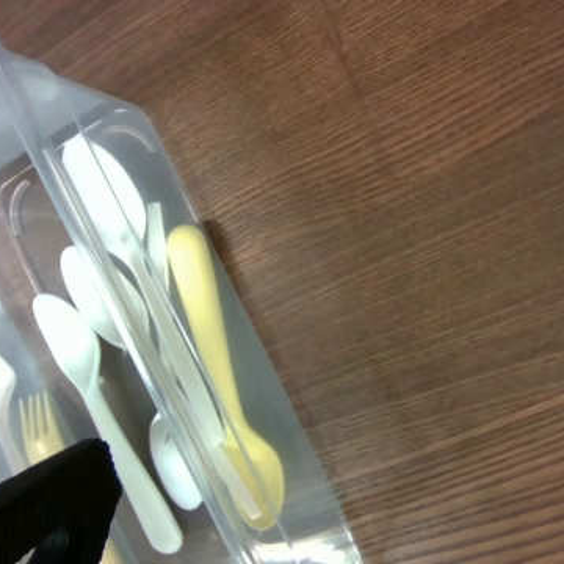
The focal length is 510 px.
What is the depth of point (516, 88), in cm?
22.3
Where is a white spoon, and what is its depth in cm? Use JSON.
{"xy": [71, 339], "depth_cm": 26.8}
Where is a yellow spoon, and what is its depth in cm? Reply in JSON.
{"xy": [188, 251], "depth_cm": 24.7}
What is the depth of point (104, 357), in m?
0.270
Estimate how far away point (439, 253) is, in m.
0.239
